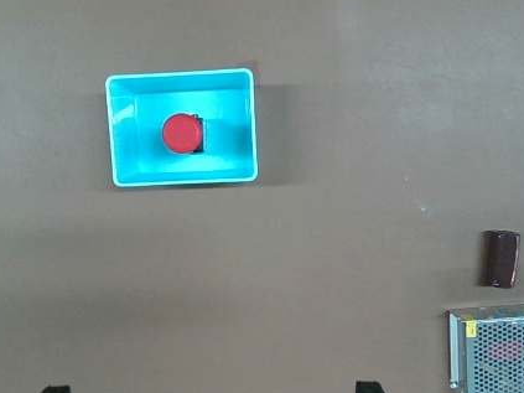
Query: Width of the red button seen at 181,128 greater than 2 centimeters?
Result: yes
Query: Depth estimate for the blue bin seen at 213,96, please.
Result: The estimated depth of the blue bin seen at 213,96 from the camera is 0.533 meters.
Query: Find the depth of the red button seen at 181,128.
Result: Looking through the camera, the red button seen at 181,128 is about 0.461 meters away.
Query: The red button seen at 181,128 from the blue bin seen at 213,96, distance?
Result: The straight-line distance between the red button seen at 181,128 and the blue bin seen at 213,96 is 0.091 meters.
